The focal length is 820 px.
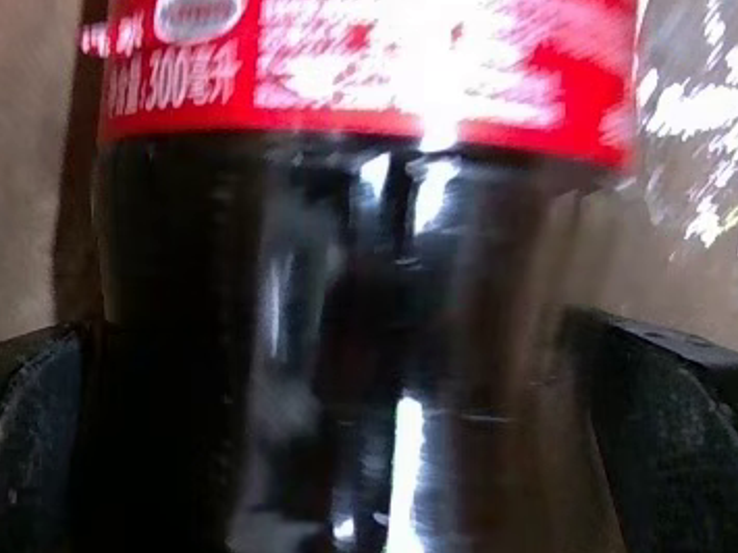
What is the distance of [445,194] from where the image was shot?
7.4 centimetres

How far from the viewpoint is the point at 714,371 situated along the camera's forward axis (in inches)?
3.27

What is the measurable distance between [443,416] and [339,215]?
2.2 cm

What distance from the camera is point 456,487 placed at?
0.261 feet

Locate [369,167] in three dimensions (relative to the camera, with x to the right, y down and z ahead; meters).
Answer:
(0.000, -0.010, 0.072)

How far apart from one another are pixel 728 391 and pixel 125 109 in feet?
0.21

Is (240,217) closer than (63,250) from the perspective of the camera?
Yes

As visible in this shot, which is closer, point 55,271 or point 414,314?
point 414,314

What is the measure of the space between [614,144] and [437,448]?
3.4 cm

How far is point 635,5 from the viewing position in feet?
0.28

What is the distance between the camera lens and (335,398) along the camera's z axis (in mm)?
77

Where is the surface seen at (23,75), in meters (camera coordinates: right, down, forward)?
(-0.044, -0.026, 0.100)

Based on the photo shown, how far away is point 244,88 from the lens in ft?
0.24

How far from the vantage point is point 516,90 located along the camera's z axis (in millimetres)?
78

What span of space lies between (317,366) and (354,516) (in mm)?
14

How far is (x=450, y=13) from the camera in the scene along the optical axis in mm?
78

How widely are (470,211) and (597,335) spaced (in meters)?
0.03

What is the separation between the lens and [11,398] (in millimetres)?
71

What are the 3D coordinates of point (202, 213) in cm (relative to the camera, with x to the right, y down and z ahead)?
(-1.5, -0.6, 7.5)

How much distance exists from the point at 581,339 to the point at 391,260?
0.102 ft

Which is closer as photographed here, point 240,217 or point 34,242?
point 240,217
